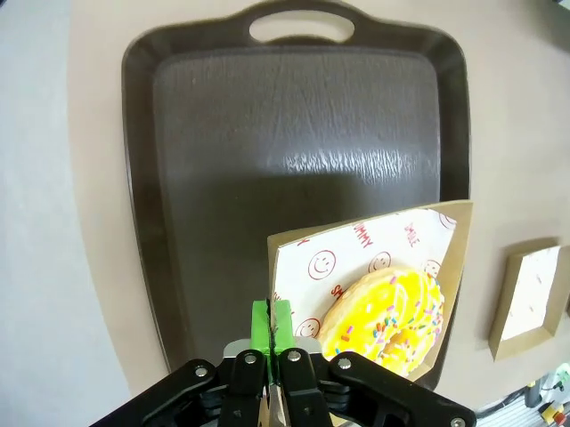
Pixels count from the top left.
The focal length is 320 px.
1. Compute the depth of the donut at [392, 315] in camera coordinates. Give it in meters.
0.166
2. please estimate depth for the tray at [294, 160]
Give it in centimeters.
26.6
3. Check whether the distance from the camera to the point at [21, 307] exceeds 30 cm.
Yes
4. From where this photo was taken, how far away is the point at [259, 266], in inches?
11.3
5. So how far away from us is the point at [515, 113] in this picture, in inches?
11.0
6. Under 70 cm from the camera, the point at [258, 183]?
Yes
